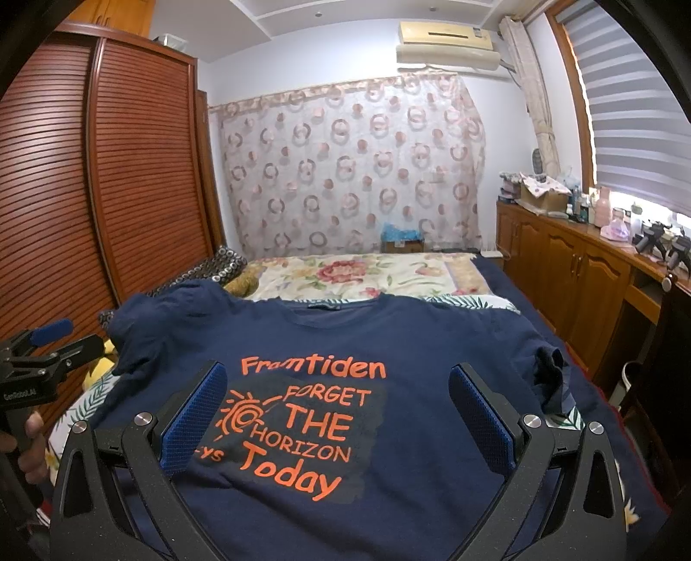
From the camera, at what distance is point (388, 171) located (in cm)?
197.0

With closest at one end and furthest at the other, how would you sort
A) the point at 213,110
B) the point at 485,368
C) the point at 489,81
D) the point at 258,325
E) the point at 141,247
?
1. the point at 485,368
2. the point at 258,325
3. the point at 141,247
4. the point at 489,81
5. the point at 213,110

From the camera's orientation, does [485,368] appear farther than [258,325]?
No

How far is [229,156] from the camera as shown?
80.97 inches

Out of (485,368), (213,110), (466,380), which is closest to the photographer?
(466,380)

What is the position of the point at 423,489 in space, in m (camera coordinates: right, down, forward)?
(0.066, 0.156, 0.153)

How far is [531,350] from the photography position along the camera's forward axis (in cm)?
24.4

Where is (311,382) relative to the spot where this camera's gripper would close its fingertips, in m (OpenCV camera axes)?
(-0.031, 0.072, 0.158)

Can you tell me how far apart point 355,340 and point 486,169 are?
7.110 ft

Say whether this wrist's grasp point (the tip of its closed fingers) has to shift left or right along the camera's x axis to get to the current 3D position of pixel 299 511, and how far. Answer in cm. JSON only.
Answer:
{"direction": "left", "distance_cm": 2.9}

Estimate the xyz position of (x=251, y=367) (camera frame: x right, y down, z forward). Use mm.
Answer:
(-113, 105, 324)

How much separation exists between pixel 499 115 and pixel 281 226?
7.134 feet

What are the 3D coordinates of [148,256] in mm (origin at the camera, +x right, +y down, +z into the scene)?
(-801, -124, 917)

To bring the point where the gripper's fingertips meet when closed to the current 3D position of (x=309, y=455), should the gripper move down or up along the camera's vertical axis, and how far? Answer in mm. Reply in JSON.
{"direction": "down", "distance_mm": 113}

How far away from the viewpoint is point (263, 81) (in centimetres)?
176.2

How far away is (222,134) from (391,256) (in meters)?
1.879

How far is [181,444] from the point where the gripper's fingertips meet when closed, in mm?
84

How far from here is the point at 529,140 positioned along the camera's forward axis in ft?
5.278

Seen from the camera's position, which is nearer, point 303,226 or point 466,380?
point 466,380

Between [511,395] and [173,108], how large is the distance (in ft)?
5.230

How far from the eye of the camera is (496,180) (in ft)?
6.000

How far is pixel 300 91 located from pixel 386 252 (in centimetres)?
154.0

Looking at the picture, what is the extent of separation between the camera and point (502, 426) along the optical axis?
6.3 centimetres

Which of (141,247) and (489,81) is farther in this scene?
(489,81)

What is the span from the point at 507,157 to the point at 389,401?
7.750ft

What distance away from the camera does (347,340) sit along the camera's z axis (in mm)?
354

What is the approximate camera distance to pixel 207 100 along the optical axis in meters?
1.860
